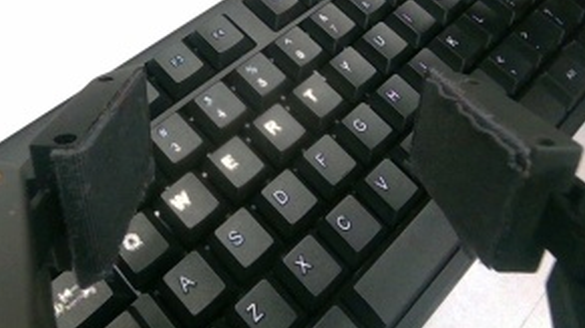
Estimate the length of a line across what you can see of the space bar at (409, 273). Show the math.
Physical size ~ 1.5 cm
Opposite edges: (386, 252), (425, 287)
Apparent size = sqrt((425 - 386)**2 + (287 - 252)**2) = 52 px
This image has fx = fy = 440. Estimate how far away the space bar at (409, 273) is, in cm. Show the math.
Distance = focal length * physical size / apparent size = 440 * 1.5 / 52 = 12.7 cm
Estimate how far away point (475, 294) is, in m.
0.15
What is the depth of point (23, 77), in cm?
16.5
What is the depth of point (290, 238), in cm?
13.3
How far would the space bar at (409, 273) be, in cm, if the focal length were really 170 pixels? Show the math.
Distance = focal length * physical size / apparent size = 170 * 1.5 / 52 = 4.9 cm
